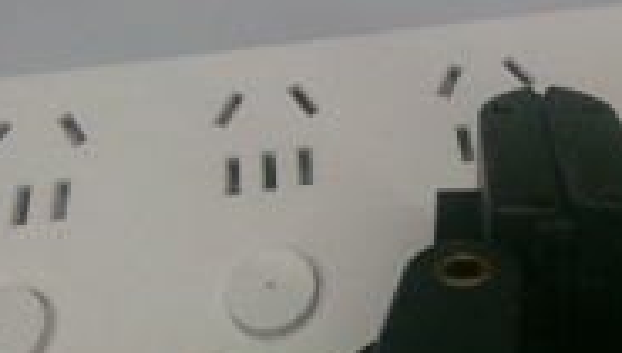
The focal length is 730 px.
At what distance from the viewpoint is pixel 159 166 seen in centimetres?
13.8

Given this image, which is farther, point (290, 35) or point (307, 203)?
point (290, 35)

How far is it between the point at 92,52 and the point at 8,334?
88 millimetres

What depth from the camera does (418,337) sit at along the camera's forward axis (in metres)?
0.06

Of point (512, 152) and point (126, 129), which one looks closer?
point (512, 152)

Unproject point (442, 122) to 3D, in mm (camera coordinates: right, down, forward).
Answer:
(25, -10, 135)

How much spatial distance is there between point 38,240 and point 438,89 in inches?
2.90

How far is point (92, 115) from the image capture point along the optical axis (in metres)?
0.14

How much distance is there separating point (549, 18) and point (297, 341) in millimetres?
80

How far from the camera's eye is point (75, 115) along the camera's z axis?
5.74 inches

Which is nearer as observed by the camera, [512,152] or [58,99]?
[512,152]

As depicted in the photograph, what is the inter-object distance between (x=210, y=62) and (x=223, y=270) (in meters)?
0.04

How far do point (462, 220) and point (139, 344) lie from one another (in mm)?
61

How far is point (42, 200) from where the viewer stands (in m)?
0.14

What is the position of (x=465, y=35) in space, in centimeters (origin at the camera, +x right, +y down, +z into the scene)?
(3.1, -2.8, 14.3)

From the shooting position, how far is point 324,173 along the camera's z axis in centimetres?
13.3

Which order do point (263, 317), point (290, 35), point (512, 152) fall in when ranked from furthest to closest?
point (290, 35) > point (263, 317) > point (512, 152)

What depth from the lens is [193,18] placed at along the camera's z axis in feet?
0.64

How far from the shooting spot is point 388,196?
5.08 inches

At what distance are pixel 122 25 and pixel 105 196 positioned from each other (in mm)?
75

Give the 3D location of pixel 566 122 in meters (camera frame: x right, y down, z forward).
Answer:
(0.030, -0.006, 0.084)

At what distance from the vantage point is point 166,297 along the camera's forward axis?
0.13m

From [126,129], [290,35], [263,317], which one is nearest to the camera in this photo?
[263,317]
